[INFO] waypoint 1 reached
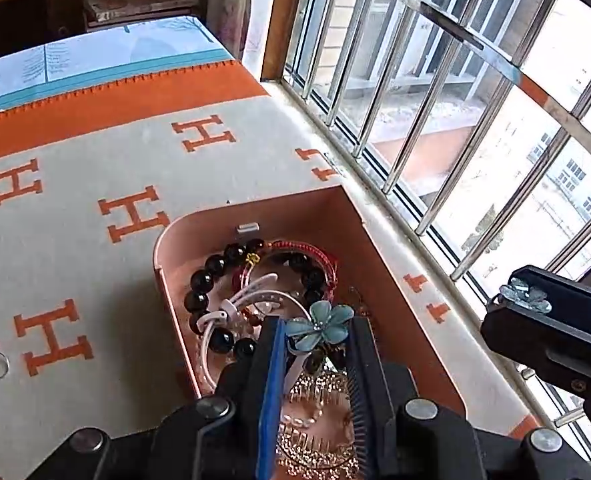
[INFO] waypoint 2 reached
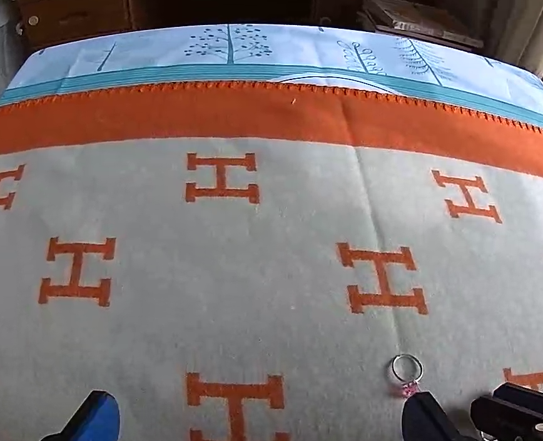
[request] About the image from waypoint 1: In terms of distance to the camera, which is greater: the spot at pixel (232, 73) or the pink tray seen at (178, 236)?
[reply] the spot at pixel (232, 73)
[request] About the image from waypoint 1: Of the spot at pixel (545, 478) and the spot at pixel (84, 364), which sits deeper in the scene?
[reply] the spot at pixel (84, 364)
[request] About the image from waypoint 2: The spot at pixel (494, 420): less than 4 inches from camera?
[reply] no
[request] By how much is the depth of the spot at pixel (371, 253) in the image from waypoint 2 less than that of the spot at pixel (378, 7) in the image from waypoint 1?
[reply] 19.7 inches
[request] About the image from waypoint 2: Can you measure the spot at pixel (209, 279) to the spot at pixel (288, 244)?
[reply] 1.9 inches
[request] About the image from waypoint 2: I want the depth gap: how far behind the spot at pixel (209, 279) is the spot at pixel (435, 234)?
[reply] 1.2 inches
